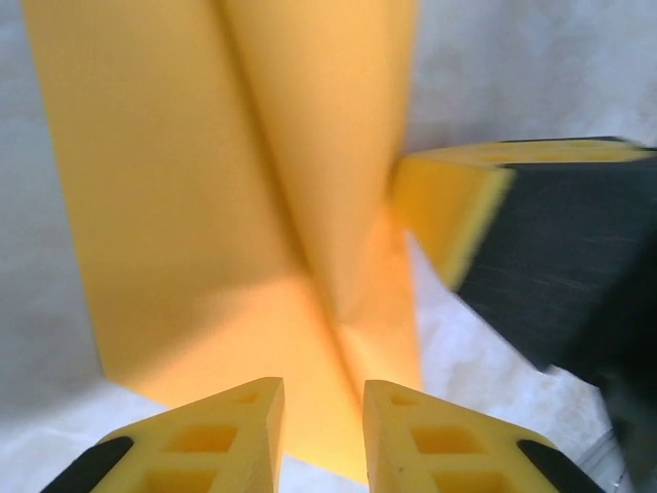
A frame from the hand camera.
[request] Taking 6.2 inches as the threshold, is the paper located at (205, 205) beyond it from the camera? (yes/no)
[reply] no
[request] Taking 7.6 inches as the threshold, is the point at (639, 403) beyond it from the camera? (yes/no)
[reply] no
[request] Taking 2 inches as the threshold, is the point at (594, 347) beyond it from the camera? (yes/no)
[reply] yes
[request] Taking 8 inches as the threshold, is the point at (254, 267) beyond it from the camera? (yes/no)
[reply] no
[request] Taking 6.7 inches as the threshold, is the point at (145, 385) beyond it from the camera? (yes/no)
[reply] no
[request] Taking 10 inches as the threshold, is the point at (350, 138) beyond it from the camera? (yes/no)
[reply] no
